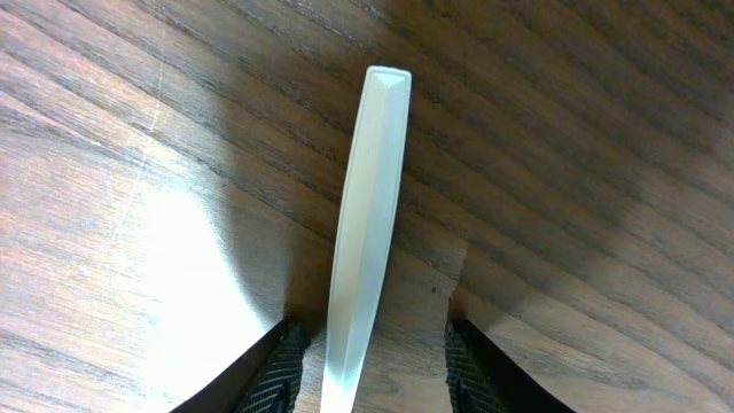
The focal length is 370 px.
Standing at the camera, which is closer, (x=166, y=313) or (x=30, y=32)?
(x=30, y=32)

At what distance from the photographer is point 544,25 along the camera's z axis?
0.208 feet

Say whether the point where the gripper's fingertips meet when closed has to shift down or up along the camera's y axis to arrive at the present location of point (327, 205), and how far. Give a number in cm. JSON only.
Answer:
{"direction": "up", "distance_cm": 3.4}

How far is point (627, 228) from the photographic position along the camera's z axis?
8.2 centimetres

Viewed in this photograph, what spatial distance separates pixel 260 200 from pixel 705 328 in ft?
0.382

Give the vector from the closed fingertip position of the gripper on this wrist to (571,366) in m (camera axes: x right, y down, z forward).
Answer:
(0.056, 0.010, 0.007)

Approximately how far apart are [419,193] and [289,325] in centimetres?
4.4

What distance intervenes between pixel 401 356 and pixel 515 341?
1.19 inches

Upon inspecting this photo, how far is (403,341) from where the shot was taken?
0.318ft

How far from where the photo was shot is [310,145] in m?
0.073

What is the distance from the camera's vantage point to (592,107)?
0.229 ft

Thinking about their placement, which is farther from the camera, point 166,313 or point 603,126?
point 166,313

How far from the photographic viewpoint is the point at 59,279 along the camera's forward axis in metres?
0.087

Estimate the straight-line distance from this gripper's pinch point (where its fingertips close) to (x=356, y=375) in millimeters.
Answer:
14

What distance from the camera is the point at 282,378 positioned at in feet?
0.265

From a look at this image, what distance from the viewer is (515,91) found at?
6.8 cm

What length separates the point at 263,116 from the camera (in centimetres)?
7.0

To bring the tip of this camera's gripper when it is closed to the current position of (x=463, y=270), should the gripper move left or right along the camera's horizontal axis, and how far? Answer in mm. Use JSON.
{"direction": "right", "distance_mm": 23}

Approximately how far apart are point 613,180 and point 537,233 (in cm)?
1.8

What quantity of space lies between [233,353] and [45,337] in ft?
0.159

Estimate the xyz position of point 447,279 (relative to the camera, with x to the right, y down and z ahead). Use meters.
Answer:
(0.018, 0.017, 0.088)

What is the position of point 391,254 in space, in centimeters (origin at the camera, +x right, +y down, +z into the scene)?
(0.5, 1.1, 8.4)

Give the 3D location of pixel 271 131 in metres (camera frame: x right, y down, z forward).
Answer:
(-0.019, -0.015, 0.072)

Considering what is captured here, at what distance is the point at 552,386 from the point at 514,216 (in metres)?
0.059
